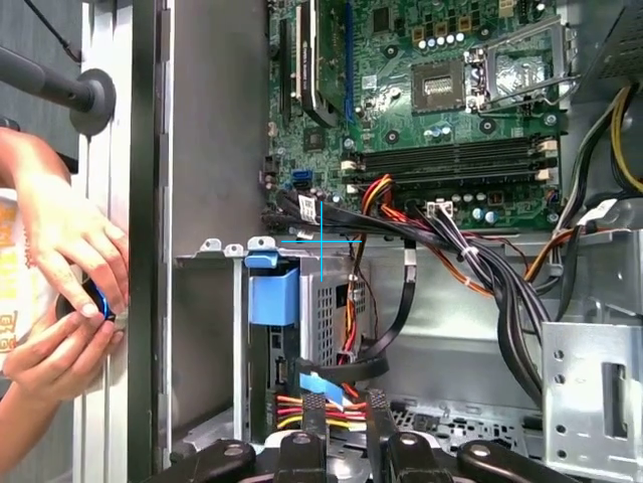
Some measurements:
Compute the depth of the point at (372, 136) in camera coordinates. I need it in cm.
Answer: Looks like 34 centimeters.
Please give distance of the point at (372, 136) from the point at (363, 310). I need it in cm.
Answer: Somewhere around 15 centimeters.
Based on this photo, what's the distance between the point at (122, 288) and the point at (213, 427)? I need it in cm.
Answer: Straight line: 25 centimeters.
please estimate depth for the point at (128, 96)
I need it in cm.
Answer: About 48 centimeters from the camera.
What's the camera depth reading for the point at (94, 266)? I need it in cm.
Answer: I'd estimate 43 centimeters.
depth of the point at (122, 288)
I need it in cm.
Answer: Looks like 45 centimeters.
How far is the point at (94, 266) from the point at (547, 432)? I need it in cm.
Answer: roughly 43 centimeters
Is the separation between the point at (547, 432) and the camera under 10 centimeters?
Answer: No.
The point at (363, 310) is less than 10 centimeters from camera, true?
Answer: No.
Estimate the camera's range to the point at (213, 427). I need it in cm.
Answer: I'd say 26 centimeters.
